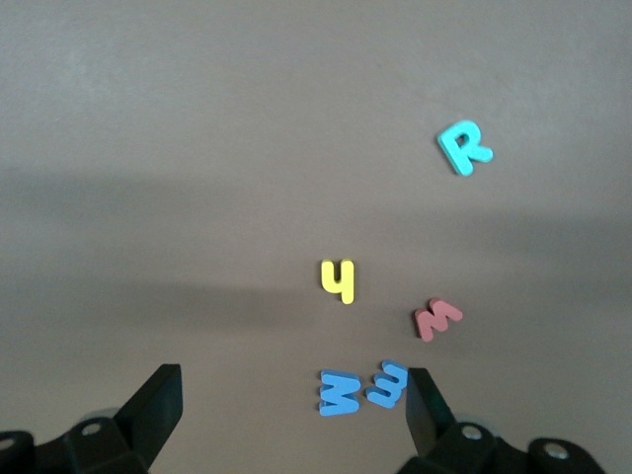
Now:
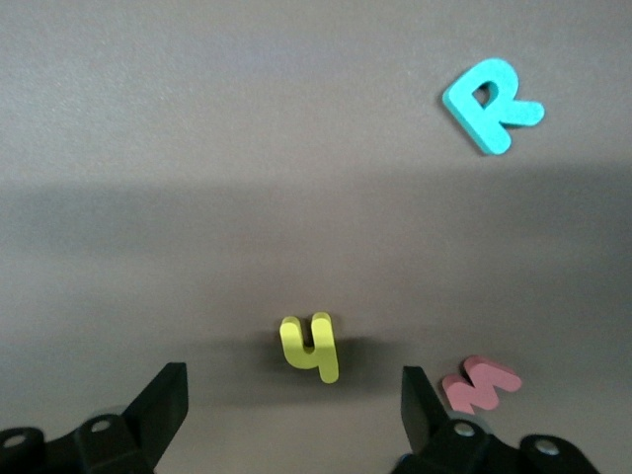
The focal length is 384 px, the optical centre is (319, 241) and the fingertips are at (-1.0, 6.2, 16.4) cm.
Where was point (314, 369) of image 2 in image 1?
[338, 294]
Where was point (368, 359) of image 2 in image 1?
[371, 292]
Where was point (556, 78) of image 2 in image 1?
[502, 137]
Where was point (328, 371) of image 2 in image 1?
[347, 296]
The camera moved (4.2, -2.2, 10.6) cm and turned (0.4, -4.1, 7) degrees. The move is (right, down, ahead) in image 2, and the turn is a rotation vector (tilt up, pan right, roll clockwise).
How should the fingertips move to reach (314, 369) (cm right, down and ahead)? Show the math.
In image 1: (338, 294)
Lens distortion: small
Corrected for the turn = (338, 294) rotated by (-0.4, 4.1, -7) degrees = (372, 293)
Disparity in y = 293 − 369 = -76 px
Pixels from centre = 293 − 241 = 52 px
Depth = (focal length × move down − pixels from centre × move ahead) / disparity = (384 × (-2.2) − 52 × 10.6) / (-76) = (-844.8 − 551.2) / (-76) = -1396 / (-76) = 18.4 cm
Right of the camera = (x − centre x) × depth / focal length = (314 − 319) × 18.4 / 384 = -0.2 cm
Down from the camera = (y − centre y) × depth / focal length = (369 − 241) × 18.4 / 384 = 6.1 cm
Offset = (right, down, depth) − fingertips = (-0.2, 6.1, 18.4) − (-1.0, 6.2, 16.4) = (0.8, -0.1, 2.0) cm
Would the fingertips close on that exact spot? no
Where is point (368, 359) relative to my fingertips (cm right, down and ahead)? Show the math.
In image 1: (371, 292)
Lens distortion: small
Corrected for the turn = (371, 292) rotated by (-0.4, 4.1, -7) degrees = (405, 287)
Disparity in y = 287 − 359 = -72 px
Pixels from centre = 287 − 241 = 46 px
Depth = (focal length × move down − pixels from centre × move ahead) / disparity = (384 × (-2.2) − 46 × 10.6) / (-72) = (-844.8 − 487.6) / (-72) = -1332.4 / (-72) = 18.5 cm
Right of the camera = (x − centre x) × depth / focal length = (368 − 319) × 18.5 / 384 = 2.4 cm
Down from the camera = (y − centre y) × depth / focal length = (359 − 241) × 18.5 / 384 = 5.7 cm
Offset = (right, down, depth) − fingertips = (2.4, 5.7, 18.5) − (-1.0, 6.2, 16.4) = (3.4, -0.5, 2.1) cm
Would the fingertips close on that exact spot? no
